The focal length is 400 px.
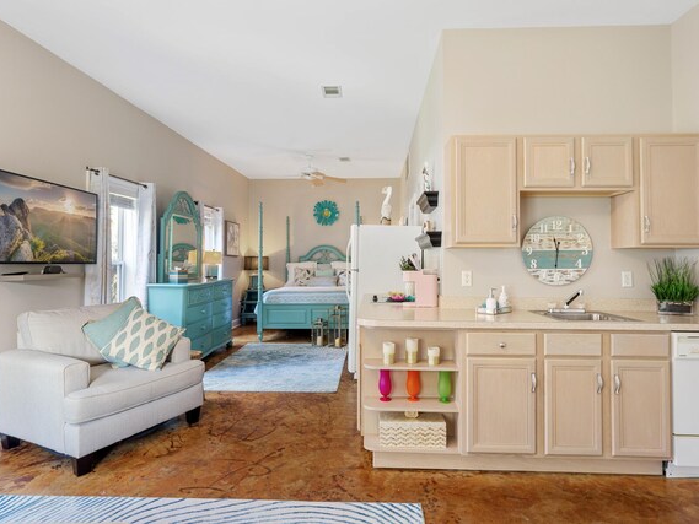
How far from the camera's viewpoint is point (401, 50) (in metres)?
3.16

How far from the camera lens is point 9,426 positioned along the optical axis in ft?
8.61

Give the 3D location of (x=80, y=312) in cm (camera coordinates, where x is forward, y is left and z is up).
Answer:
(299, 197, -37)

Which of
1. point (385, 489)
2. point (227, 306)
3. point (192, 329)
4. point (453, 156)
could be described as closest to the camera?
point (385, 489)

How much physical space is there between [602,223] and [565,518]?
6.25 ft

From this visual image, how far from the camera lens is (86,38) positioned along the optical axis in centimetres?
305

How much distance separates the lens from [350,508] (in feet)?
6.65

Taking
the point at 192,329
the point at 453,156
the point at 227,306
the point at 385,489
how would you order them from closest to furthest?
the point at 385,489 → the point at 453,156 → the point at 192,329 → the point at 227,306

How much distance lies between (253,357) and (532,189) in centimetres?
391

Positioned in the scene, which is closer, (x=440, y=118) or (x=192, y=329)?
(x=440, y=118)

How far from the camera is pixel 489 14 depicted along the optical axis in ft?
8.76

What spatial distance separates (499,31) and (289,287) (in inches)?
191

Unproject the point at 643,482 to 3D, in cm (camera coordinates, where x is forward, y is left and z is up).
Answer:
(220, -168, -126)

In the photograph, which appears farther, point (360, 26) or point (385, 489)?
point (360, 26)

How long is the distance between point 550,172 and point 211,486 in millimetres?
2789

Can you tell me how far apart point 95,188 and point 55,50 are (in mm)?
1092

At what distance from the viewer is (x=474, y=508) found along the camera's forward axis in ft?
6.56

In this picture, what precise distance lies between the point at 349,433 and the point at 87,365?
177cm

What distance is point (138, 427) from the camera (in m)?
2.65

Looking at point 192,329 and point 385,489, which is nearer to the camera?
point 385,489

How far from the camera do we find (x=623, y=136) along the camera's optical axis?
2510mm

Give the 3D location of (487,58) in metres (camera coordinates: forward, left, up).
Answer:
(2.84, -1.00, 1.47)

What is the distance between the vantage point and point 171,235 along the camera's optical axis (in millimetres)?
4759
